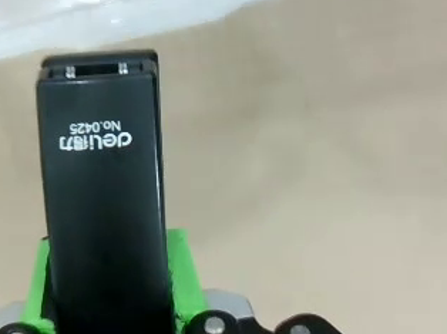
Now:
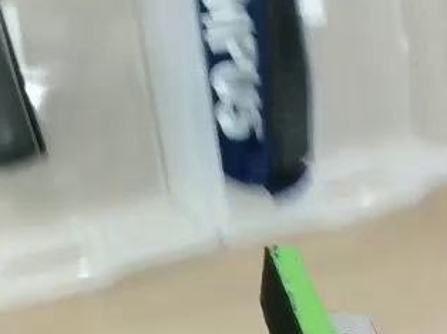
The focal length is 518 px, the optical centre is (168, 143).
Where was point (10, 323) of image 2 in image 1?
hidden
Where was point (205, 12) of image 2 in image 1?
out of view
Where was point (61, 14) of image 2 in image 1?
out of view
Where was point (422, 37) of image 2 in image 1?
out of view
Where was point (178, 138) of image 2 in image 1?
out of view
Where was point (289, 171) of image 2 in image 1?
out of view
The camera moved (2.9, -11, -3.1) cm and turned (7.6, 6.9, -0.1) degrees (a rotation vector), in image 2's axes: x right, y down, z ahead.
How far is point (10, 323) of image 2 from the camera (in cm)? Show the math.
Same point in image 1: hidden, so can't triangulate
Depth: about 35.9 cm
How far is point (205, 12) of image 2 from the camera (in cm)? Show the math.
Same point in image 1: out of view, so can't triangulate
Depth: about 32.2 cm
